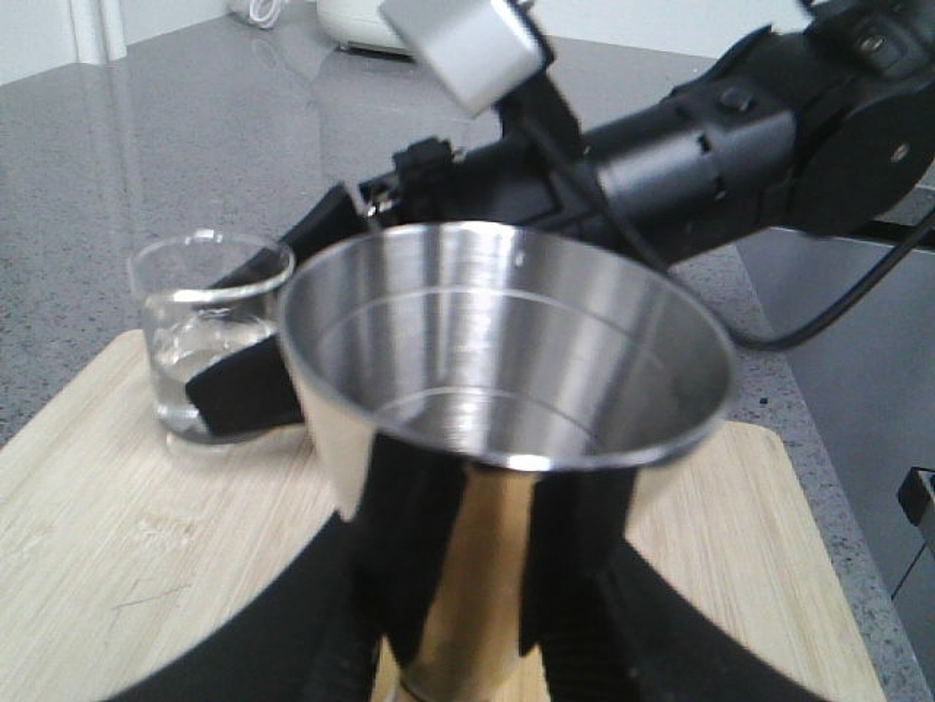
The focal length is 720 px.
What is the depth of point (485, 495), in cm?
6.5
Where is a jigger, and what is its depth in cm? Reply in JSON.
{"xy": [491, 373], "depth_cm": 11.4}
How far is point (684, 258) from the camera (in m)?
0.253
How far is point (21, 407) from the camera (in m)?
0.288
